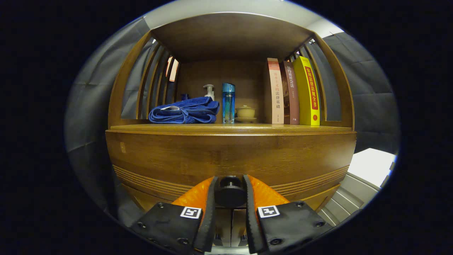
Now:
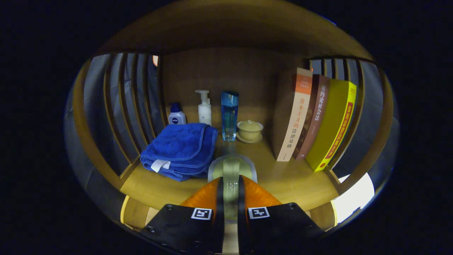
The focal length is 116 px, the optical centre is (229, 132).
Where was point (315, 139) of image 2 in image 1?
[298, 102]
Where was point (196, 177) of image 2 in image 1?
[201, 122]
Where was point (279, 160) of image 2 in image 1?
[274, 122]
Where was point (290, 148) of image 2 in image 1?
[279, 109]
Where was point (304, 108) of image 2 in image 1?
[278, 78]
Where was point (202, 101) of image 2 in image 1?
[208, 92]
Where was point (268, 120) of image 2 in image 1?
[260, 108]
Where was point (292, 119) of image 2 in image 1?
[273, 85]
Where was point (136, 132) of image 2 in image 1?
[153, 101]
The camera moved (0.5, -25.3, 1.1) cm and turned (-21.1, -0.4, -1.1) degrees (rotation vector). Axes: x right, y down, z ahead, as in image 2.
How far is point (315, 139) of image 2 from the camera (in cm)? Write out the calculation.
Match in image 1: (298, 102)
Lens distortion: too large to triangulate
Depth by eye ≈ 26.3 cm
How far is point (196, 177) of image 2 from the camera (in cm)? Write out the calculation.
Match in image 1: (201, 122)
Lens distortion: too large to triangulate
Depth by eye ≈ 24.9 cm
